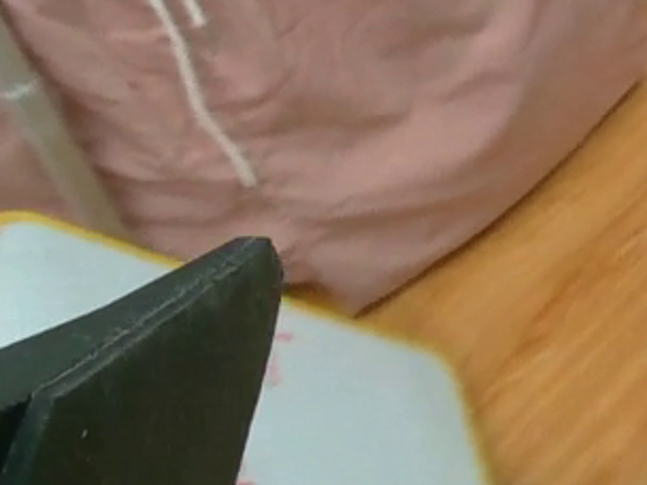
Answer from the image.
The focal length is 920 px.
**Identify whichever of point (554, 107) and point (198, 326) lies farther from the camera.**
point (554, 107)

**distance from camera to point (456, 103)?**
0.586 m

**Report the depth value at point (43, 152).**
0.554 m

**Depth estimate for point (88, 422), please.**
0.100 m

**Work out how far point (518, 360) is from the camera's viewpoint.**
0.601 m

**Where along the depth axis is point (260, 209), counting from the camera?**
0.614 m

